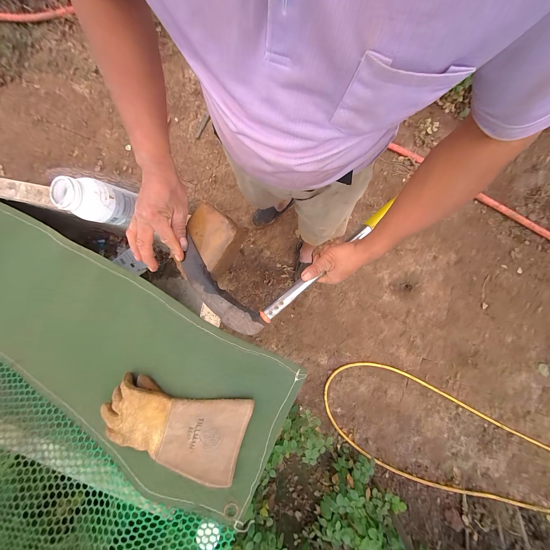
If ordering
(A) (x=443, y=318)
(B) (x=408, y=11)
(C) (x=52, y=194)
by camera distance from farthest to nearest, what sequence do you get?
(A) (x=443, y=318) > (C) (x=52, y=194) > (B) (x=408, y=11)

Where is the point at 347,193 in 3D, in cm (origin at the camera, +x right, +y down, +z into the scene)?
(17.2, -19.5, 55.4)

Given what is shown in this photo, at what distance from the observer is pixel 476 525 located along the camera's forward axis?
0.976 metres

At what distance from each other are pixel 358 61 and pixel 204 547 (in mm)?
1019

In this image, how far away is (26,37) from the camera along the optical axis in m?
1.335

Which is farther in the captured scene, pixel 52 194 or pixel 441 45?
pixel 52 194

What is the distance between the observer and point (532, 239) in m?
1.236

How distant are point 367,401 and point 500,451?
629 mm

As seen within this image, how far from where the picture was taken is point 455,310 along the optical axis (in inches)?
46.23

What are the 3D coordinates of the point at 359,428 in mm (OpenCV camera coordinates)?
(409, 744, 1126)

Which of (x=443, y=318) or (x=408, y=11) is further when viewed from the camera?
(x=443, y=318)

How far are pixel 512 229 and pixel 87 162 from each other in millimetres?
2314

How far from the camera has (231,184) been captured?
4.205ft

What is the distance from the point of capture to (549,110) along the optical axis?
223 millimetres

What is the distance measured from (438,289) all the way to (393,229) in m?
1.064

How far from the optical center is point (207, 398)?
450 mm

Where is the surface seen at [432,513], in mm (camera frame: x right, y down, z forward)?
(687, 1039, 1018)

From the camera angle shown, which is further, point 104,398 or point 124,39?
point 104,398

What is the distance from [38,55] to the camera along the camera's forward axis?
133.7 cm

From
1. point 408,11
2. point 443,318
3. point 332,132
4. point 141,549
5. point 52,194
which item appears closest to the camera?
point 408,11

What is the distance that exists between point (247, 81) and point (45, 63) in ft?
6.476

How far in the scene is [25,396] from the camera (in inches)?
22.26

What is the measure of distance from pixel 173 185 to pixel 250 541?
1.233 meters
